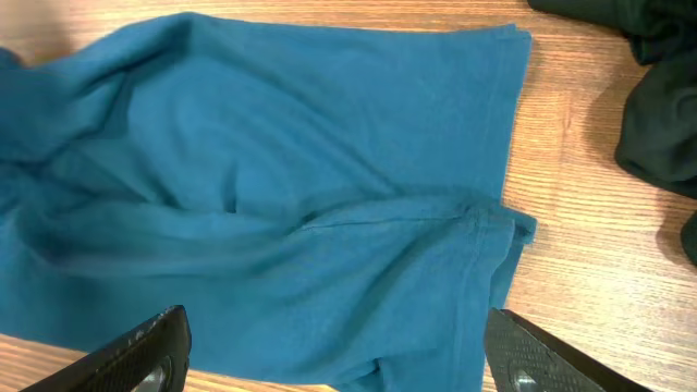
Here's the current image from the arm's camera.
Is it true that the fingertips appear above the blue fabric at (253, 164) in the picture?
no
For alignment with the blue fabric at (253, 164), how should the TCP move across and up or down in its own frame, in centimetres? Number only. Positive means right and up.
-8.1, -3.2
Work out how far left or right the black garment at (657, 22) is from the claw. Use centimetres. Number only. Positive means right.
20.9
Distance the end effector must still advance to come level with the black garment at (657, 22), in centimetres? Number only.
19.3
